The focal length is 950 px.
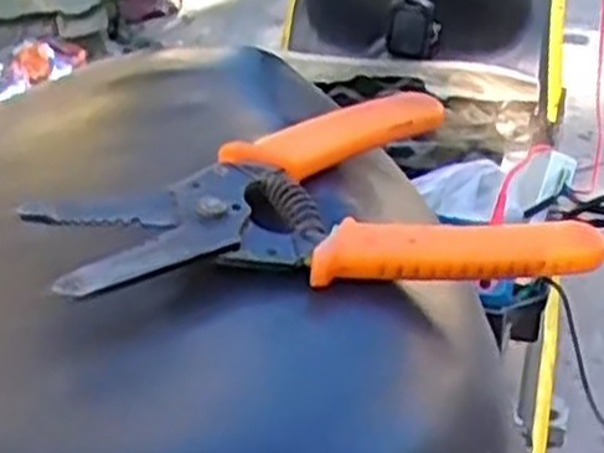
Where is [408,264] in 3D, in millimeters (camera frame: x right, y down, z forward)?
(29, 10, 258)

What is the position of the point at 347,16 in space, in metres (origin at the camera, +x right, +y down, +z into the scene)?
(0.039, -0.180, 0.820)

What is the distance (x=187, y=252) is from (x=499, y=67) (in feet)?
1.899

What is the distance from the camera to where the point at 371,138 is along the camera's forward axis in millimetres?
311

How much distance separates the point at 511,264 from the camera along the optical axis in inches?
10.39

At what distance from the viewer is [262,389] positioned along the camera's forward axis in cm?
23.1

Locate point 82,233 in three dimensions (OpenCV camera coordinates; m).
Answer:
(-0.059, 0.002, 0.260)

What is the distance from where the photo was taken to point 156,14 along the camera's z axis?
86.35 inches

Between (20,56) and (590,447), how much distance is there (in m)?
1.336

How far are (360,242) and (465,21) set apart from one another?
60.6 cm

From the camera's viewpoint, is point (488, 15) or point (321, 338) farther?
point (488, 15)

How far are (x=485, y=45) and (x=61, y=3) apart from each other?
1255mm

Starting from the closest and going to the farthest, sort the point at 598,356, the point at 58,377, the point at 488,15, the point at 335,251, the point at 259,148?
the point at 58,377 < the point at 335,251 < the point at 259,148 < the point at 488,15 < the point at 598,356

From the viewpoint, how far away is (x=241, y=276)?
0.255m

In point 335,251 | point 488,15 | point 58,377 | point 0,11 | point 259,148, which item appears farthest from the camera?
point 0,11

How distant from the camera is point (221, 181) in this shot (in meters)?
0.276

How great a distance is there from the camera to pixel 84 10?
6.265 feet

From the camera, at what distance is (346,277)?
10.11 inches

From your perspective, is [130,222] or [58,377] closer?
[58,377]

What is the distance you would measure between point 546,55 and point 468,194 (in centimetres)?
17.4

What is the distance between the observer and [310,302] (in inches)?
9.96

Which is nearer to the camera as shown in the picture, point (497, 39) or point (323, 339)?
point (323, 339)

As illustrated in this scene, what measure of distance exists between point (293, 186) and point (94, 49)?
1.784 meters
